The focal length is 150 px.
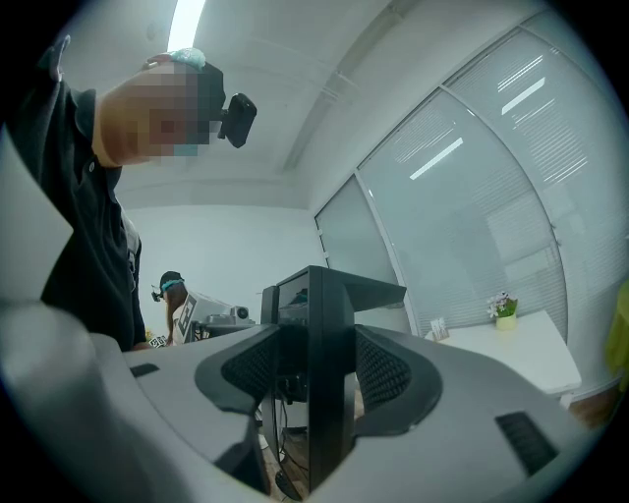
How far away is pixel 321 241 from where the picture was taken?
6.686 feet

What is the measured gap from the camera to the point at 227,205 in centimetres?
171.0

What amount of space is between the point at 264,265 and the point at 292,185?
1475 mm

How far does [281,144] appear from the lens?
190.0 centimetres

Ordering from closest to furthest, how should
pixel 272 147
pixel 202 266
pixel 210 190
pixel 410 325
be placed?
pixel 410 325 → pixel 202 266 → pixel 210 190 → pixel 272 147

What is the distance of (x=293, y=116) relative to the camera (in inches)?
60.17

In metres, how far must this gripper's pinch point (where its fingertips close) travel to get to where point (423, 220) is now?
1.170

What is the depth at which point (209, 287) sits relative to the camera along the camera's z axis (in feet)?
4.343

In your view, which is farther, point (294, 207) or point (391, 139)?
point (294, 207)

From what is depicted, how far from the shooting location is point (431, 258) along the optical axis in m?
0.893

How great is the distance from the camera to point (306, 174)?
7.306ft

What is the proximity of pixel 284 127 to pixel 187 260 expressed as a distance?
81.13 inches

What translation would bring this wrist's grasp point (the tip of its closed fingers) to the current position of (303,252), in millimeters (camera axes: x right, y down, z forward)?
(-151, -26, 1785)

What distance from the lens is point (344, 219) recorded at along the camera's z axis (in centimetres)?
163.1

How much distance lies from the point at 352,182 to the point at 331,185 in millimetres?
340

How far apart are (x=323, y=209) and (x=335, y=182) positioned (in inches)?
16.00

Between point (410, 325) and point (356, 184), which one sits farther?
point (356, 184)

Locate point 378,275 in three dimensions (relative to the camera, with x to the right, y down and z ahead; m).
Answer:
(0.580, 0.227, 1.290)

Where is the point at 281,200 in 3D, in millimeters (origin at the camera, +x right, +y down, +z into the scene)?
(-510, -751, 2133)

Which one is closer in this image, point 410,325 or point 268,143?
point 410,325

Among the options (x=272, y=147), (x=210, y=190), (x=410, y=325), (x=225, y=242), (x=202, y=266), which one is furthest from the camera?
(x=272, y=147)

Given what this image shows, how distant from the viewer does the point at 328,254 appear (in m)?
1.925

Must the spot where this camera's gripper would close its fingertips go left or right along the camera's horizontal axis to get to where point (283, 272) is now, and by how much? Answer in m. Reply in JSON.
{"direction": "left", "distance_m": 0.367}

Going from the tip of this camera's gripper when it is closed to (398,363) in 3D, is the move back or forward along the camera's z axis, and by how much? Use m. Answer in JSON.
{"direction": "back", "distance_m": 0.049}

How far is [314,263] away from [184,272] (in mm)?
1508

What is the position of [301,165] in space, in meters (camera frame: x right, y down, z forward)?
(-0.247, -1.477, 2.352)

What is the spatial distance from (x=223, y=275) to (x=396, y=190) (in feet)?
6.041
